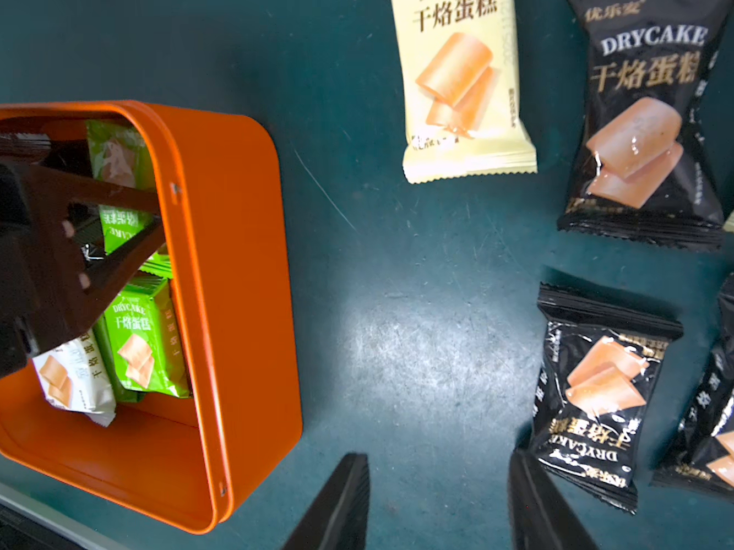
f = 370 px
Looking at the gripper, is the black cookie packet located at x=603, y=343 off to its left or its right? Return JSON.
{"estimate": "right"}
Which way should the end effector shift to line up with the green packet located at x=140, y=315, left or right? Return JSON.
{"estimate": "left"}
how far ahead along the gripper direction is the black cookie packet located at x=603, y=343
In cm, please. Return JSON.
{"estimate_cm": 5.6}
